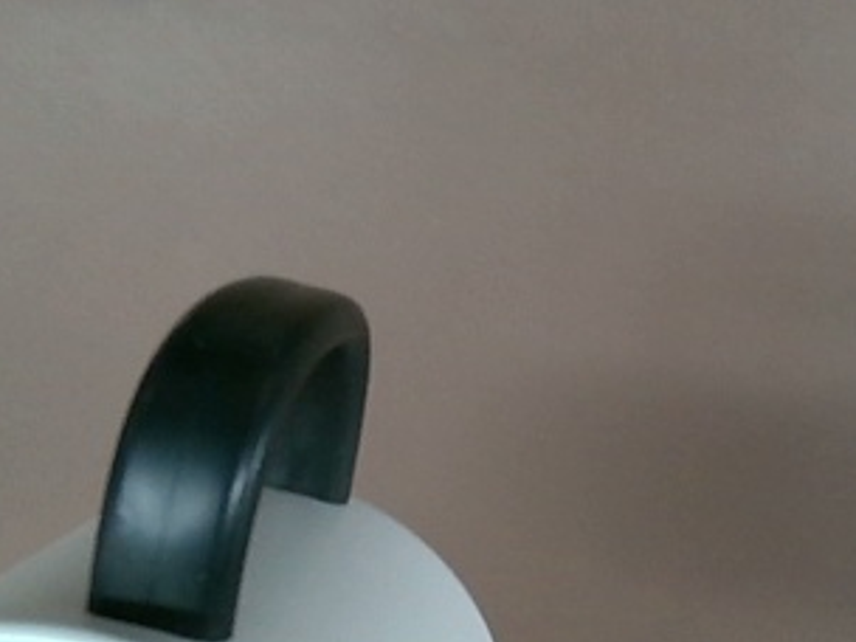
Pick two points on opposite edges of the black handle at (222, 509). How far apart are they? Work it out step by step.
Actual size ~ 4.1 cm
Endpoints: (191, 636), (281, 278)
Apparent size = sqrt((281 - 191)**2 + (636 - 278)**2) = 369 px
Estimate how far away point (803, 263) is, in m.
0.451
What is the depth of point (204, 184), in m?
0.441
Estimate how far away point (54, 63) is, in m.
0.427
